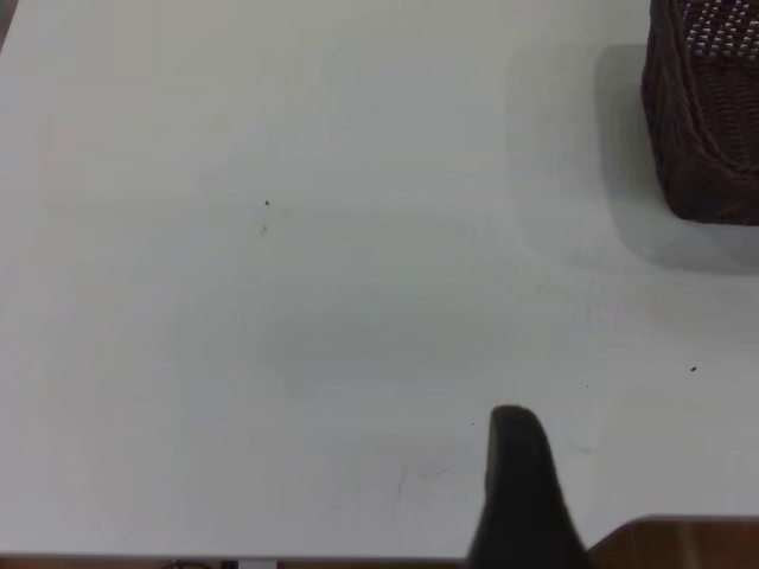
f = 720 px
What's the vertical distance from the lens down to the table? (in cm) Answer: The camera is at 42.3 centimetres.
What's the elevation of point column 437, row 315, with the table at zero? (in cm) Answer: Its height is 0.0 centimetres.
